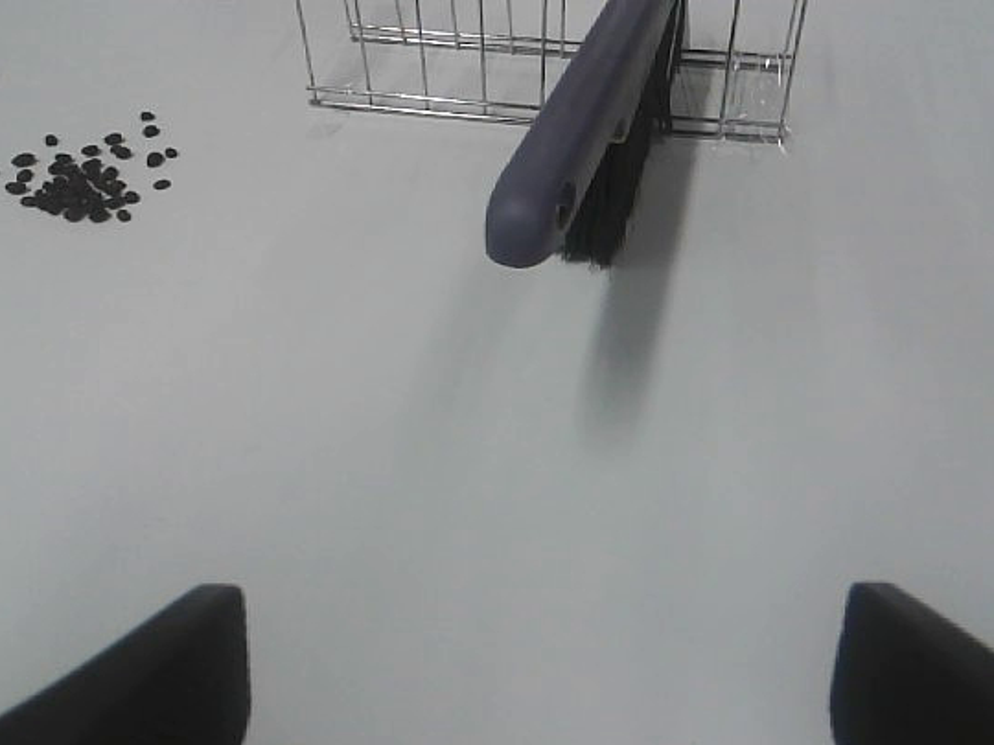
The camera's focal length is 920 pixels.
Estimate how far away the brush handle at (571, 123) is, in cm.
36.3
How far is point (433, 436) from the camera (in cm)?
42.7
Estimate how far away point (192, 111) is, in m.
0.58
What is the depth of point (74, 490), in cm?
41.1
